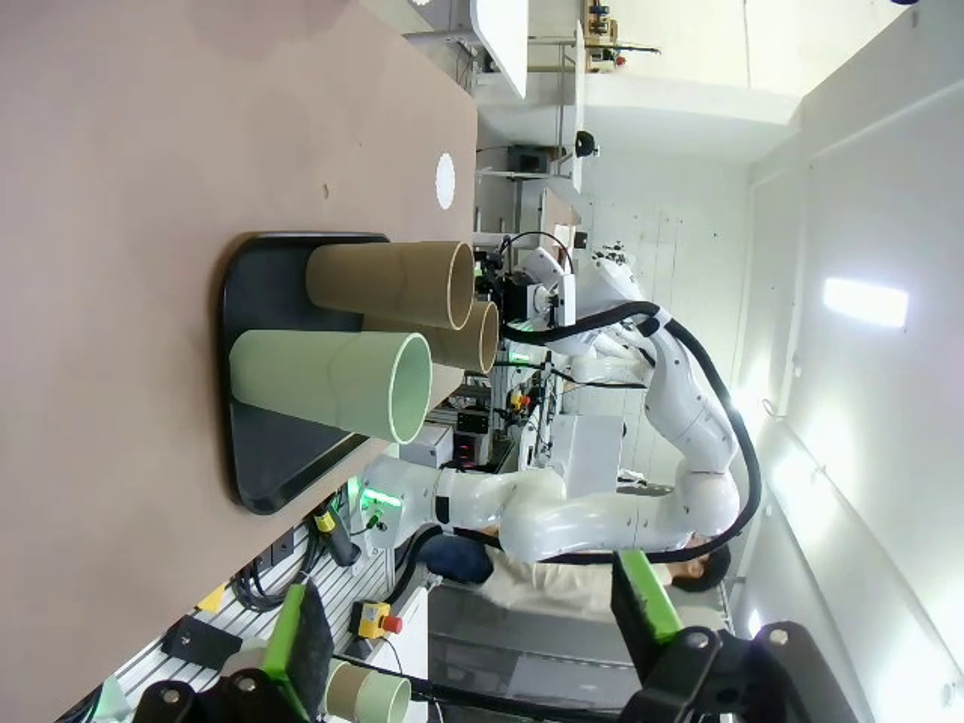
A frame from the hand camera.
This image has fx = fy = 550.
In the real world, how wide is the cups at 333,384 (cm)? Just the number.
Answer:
7
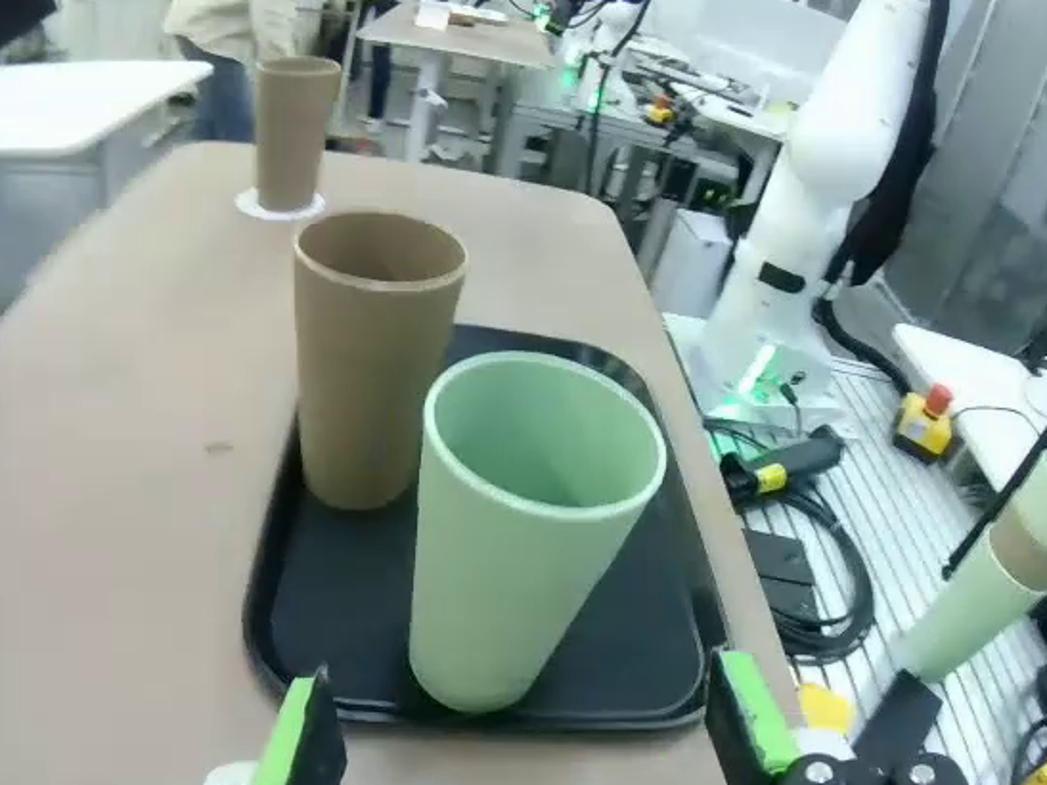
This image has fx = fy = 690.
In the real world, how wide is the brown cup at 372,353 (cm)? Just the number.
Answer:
7
